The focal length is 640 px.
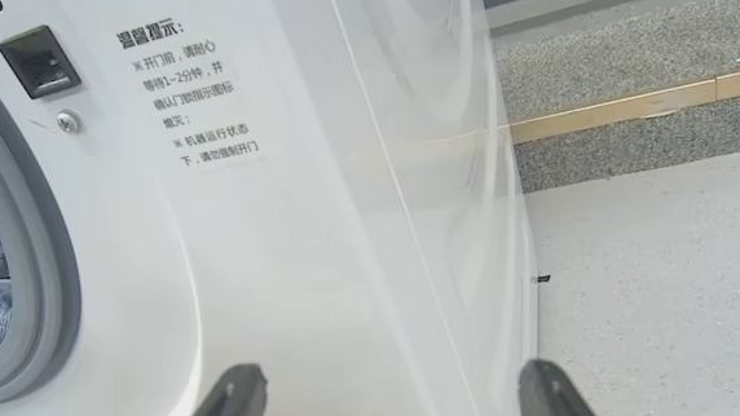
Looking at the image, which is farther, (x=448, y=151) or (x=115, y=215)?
(x=448, y=151)

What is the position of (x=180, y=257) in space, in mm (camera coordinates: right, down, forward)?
(-86, 23, 296)

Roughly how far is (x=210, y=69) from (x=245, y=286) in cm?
9.4

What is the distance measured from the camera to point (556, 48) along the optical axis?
1.18 m

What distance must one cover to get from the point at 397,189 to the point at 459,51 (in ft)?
0.87

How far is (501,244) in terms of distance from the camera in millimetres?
588

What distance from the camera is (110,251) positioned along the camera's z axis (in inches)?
12.39

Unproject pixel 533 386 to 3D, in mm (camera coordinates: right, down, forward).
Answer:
(27, 29, 101)

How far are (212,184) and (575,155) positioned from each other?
837 millimetres

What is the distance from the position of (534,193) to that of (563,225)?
0.11 metres

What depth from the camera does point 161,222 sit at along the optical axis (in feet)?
0.95

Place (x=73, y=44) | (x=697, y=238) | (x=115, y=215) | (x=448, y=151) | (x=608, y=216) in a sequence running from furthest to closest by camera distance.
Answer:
(x=608, y=216), (x=697, y=238), (x=448, y=151), (x=115, y=215), (x=73, y=44)

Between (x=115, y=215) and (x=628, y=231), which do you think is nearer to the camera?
(x=115, y=215)

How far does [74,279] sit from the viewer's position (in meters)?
0.33

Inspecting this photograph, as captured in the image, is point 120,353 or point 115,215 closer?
point 115,215

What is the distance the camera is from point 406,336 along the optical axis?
285 millimetres

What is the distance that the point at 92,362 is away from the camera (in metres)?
0.37

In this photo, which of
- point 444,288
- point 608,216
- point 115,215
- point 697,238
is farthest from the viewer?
point 608,216

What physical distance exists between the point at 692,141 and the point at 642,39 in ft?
0.76

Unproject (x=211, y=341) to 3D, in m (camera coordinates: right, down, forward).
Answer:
(-0.076, 0.063, 0.303)

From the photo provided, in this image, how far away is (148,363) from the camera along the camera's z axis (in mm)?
353

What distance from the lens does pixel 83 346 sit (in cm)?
36.2

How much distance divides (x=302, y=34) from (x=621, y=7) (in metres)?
1.16
